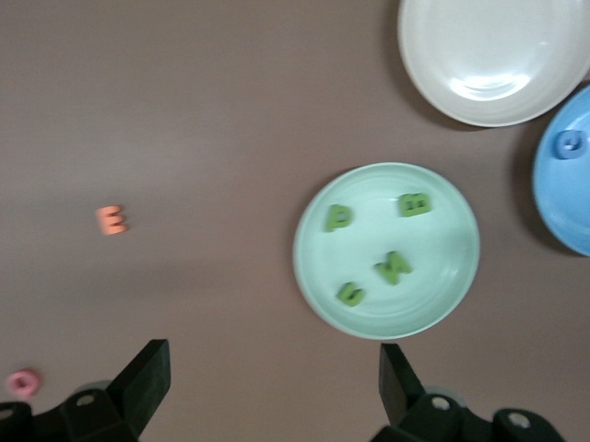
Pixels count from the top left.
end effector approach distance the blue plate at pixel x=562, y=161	0.231 m
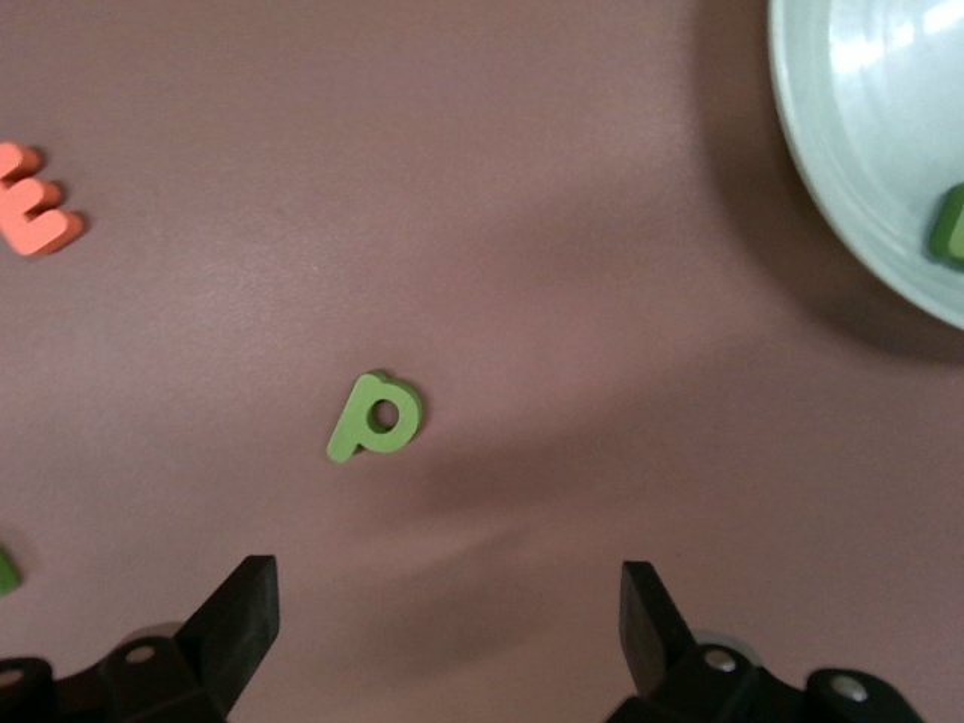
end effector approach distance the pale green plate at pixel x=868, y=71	0.023 m
